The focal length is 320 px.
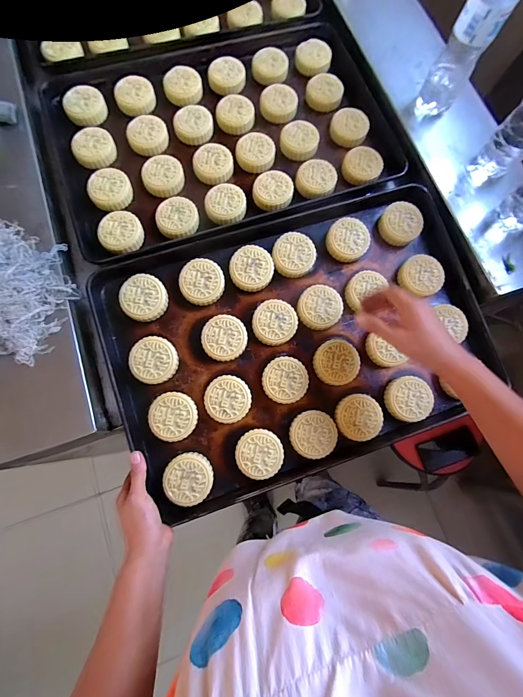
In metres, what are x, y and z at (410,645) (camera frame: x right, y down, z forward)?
(0.097, 0.192, 0.210)

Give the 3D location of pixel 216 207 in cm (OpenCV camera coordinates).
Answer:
(-7.8, -24.4, 55.9)

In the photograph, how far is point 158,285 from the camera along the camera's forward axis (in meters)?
0.51

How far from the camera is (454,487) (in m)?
1.27

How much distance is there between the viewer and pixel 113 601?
36.1 cm

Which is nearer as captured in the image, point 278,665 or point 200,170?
point 278,665

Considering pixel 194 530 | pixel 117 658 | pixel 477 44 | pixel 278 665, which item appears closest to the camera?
pixel 278 665

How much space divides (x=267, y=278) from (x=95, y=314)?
275 millimetres

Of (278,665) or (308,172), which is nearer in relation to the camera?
(278,665)

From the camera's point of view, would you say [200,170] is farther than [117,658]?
Yes

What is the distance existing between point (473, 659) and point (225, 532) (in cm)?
118.3

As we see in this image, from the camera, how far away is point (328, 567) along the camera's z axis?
0.912ft

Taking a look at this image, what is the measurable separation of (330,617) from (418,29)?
0.98 metres

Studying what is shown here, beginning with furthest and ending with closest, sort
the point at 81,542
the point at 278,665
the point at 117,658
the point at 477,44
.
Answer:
the point at 81,542 > the point at 477,44 > the point at 117,658 > the point at 278,665

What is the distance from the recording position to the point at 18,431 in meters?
0.49

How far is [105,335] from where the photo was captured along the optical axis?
0.51 meters

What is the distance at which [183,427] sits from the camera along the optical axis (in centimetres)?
48.1

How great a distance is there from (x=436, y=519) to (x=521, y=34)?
5.644 ft

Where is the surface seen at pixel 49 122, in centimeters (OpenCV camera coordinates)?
(-39.3, -42.0, 60.2)

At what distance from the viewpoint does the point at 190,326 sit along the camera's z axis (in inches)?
20.93

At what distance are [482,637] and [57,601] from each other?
1.64 meters

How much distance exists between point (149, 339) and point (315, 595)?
0.39m

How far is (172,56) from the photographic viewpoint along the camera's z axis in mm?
634
